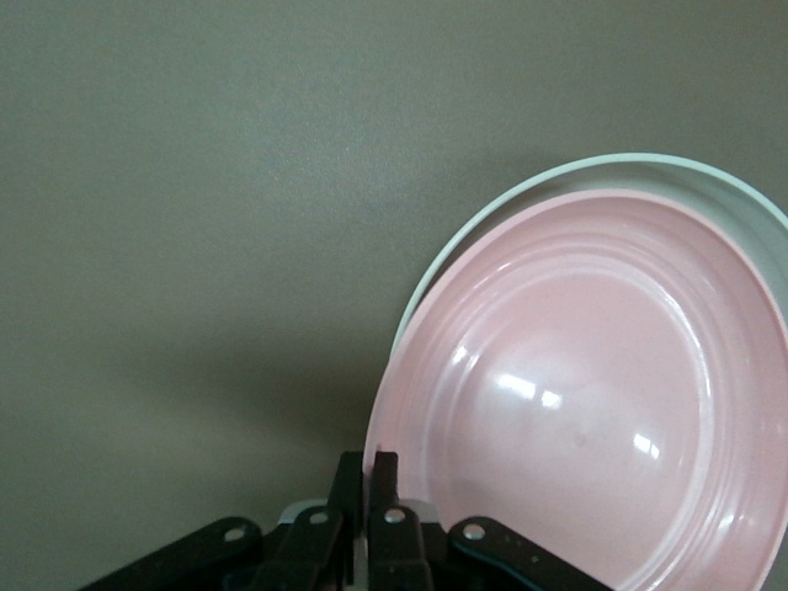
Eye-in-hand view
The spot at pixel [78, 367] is 0.0 cm above the table.
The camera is 21.1 cm above the table.
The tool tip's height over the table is 5.2 cm.
